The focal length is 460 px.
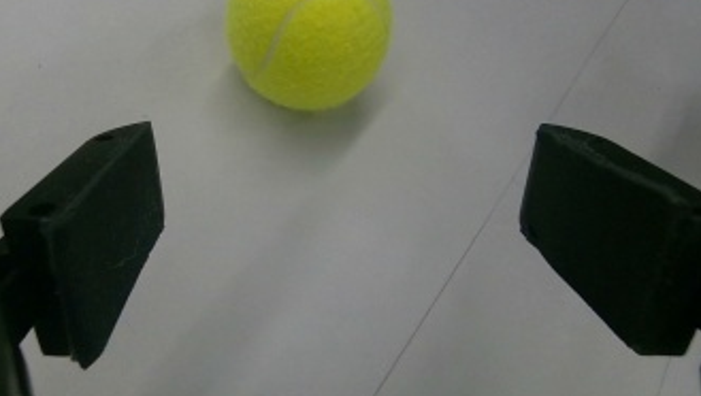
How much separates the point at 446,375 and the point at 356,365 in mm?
34

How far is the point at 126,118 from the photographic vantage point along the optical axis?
18.3cm

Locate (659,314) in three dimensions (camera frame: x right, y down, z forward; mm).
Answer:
(49, 18, 77)

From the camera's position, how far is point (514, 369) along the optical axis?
0.602 ft

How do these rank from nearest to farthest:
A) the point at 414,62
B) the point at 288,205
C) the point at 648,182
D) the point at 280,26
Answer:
the point at 648,182 → the point at 280,26 → the point at 288,205 → the point at 414,62

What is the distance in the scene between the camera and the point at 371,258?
187mm

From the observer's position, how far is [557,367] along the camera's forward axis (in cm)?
18.9

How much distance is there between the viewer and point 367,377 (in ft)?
0.546

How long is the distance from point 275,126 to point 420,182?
6.9cm

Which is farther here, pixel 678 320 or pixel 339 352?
pixel 339 352

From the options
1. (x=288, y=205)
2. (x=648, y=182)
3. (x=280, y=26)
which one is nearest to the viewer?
(x=648, y=182)

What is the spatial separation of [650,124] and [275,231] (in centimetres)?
21.9

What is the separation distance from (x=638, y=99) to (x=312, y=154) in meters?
0.198

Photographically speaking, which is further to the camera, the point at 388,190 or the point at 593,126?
the point at 593,126

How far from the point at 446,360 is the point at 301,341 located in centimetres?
5.5

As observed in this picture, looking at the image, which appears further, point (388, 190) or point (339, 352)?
point (388, 190)

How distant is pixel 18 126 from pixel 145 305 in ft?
0.293

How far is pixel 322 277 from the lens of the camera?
17.7 cm

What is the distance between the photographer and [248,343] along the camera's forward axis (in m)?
0.160

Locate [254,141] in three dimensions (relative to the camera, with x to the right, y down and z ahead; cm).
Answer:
(-4.1, -2.4, 19.4)

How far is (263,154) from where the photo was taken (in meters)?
0.193

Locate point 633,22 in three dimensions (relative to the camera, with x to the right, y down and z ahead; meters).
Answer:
(0.179, -0.112, 0.305)

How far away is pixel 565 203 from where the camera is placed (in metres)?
0.092
